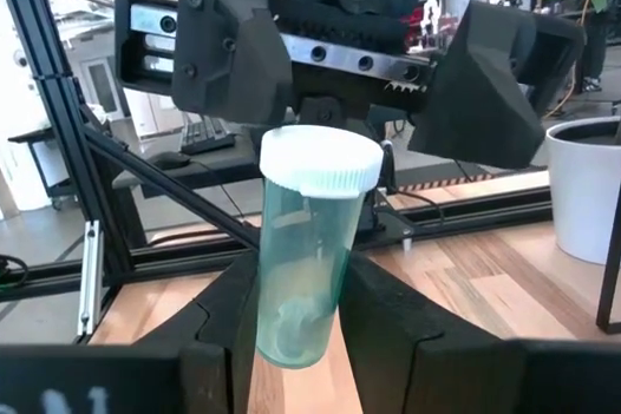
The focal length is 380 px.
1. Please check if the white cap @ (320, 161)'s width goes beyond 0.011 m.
Yes.
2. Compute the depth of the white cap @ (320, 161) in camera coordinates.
Approximately 7.9 cm.
